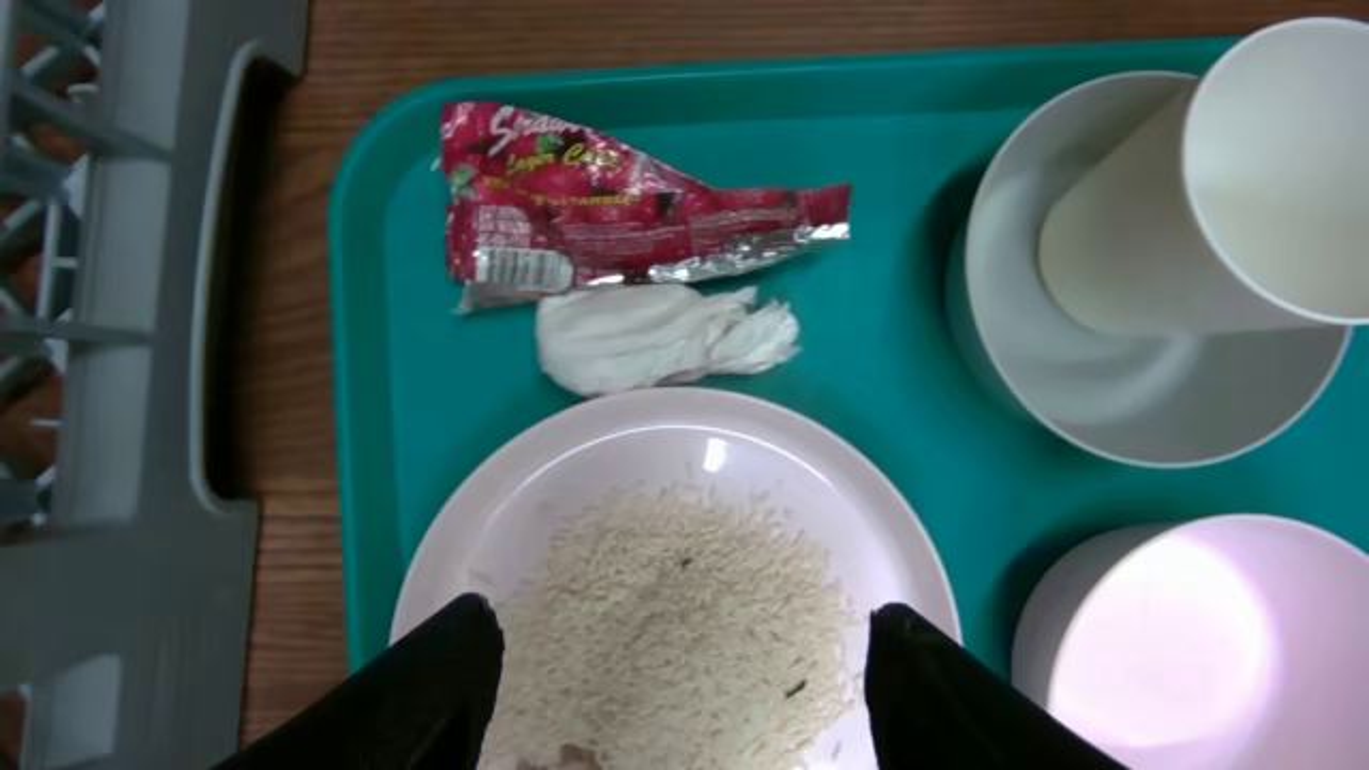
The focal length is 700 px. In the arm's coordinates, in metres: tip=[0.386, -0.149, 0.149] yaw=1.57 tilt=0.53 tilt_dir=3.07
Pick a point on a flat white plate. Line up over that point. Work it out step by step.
Flat white plate: at (677, 435)
Going straight down, the gripper lands at: (666, 516)
Error right in the image ~ 0.003 m
Error up in the image ~ 0.027 m
Image right, in the arm's axes = (cos(yaw), sin(yaw)) = (cos(1.57), sin(1.57)) = (0.001, 1.000)
Image up, in the arm's axes = (-sin(yaw), cos(yaw)) = (-1.000, 0.001)
Move = error right * image right + error up * image up = 0.003 * (0.001, 1.000) + 0.027 * (-1.000, 0.001) = (-0.027, 0.003) m
Target = tip + move = (0.386, -0.149) + (-0.027, 0.003) = (0.359, -0.146) m
Length of the move = sqrt((-0.027)**2 + 0.003**2) = 0.027 m
Already lined up (within 0.02 m)? 0.027 >= 0.02, so no
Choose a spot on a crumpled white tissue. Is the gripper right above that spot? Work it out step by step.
Crumpled white tissue: at (664, 339)
Going straight down, the gripper lands at: (666, 516)
Error right in the image ~ -0.001 m
Error up in the image ~ 0.058 m
Image right, in the arm's axes = (cos(yaw), sin(yaw)) = (cos(1.57), sin(1.57)) = (0.001, 1.000)
Image up, in the arm's axes = (-sin(yaw), cos(yaw)) = (-1.000, 0.001)
Move = error right * image right + error up * image up = -0.001 * (0.001, 1.000) + 0.058 * (-1.000, 0.001) = (-0.058, -0.001) m
Target = tip + move = (0.386, -0.149) + (-0.058, -0.001) = (0.328, -0.150) m
Length of the move = sqrt((-0.058)**2 + (-0.001)**2) = 0.058 m
Lined up (within 0.02 m)? 0.058 >= 0.02, so no
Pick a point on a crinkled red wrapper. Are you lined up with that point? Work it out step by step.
Crinkled red wrapper: at (621, 214)
Going straight down, the gripper lands at: (666, 516)
Error right in the image ~ -0.015 m
Error up in the image ~ 0.096 m
Image right, in the arm's axes = (cos(yaw), sin(yaw)) = (cos(1.57), sin(1.57)) = (0.001, 1.000)
Image up, in the arm's axes = (-sin(yaw), cos(yaw)) = (-1.000, 0.001)
Move = error right * image right + error up * image up = -0.015 * (0.001, 1.000) + 0.096 * (-1.000, 0.001) = (-0.096, -0.015) m
Target = tip + move = (0.386, -0.149) + (-0.096, -0.015) = (0.290, -0.164) m
Length of the move = sqrt((-0.096)**2 + (-0.015)**2) = 0.097 m
Lined up (within 0.02 m)? 0.097 >= 0.02, so no
